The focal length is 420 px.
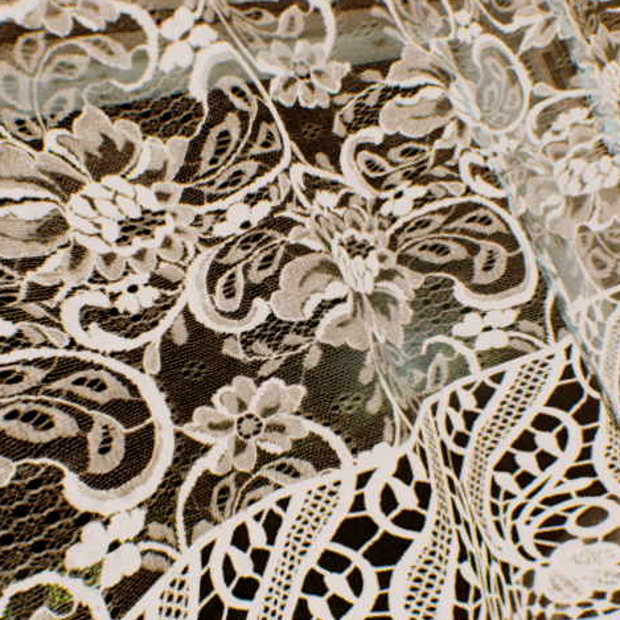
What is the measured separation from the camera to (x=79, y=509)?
25.6 metres

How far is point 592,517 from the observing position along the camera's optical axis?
2.75 feet

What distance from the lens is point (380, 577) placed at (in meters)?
8.25

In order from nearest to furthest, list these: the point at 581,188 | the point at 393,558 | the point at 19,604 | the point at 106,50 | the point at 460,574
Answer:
the point at 106,50 < the point at 581,188 < the point at 460,574 < the point at 393,558 < the point at 19,604

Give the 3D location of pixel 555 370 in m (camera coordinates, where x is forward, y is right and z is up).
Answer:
(15.79, 8.55, -2.23)

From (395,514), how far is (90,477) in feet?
119

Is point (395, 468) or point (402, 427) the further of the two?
point (402, 427)

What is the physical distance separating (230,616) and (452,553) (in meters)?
5.00

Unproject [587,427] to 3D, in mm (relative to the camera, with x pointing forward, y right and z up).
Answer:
(10992, 6726, -2946)

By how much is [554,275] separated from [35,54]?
0.99 m

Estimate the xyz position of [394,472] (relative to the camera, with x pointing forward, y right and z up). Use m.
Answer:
(12.72, 2.46, -4.91)

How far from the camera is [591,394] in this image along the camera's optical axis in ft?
42.7

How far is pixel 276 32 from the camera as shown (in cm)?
67

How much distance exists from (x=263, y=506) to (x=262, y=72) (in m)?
15.0

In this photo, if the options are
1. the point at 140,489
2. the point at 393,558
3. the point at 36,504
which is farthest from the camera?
the point at 36,504

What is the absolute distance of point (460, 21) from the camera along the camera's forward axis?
88 centimetres

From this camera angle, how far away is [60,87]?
0.53 meters

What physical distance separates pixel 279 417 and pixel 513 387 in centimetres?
1653

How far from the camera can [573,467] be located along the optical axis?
9671mm

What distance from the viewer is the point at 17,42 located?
19.4 inches

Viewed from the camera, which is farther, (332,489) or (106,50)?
(332,489)

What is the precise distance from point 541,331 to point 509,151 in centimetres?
2378

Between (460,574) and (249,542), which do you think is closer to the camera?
(460,574)
